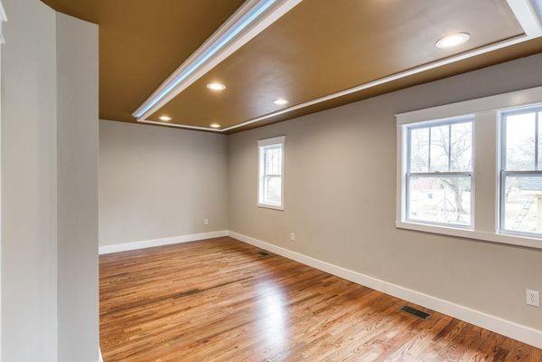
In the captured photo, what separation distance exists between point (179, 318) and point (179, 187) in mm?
3331

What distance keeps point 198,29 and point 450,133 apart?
8.43 ft

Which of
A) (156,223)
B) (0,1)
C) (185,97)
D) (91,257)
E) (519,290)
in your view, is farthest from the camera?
(156,223)

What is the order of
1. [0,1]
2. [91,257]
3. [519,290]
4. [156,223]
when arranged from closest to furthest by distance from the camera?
[0,1], [91,257], [519,290], [156,223]

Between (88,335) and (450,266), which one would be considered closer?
(88,335)

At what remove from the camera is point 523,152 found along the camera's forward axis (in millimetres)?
2311

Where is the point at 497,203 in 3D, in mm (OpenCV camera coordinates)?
(2009, 196, 2404)

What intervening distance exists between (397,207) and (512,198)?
997 millimetres

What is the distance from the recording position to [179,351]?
215 centimetres

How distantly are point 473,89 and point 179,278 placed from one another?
400 centimetres

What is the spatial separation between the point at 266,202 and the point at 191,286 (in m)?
2.31

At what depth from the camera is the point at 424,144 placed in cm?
299

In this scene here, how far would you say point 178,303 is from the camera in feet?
9.74

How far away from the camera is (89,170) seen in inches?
68.7

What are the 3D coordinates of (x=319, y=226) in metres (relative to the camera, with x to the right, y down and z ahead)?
(0.73, 0.69, 4.10)

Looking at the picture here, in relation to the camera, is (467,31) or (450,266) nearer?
(467,31)

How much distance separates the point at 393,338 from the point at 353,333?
1.07 ft

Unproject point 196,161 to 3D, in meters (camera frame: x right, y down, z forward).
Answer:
(-1.60, -0.42, 5.81)

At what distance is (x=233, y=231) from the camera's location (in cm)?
614

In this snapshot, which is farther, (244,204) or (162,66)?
(244,204)

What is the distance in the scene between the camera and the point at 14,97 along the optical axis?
1433 mm

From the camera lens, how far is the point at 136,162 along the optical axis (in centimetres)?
512

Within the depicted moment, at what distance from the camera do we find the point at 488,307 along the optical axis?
2457 millimetres
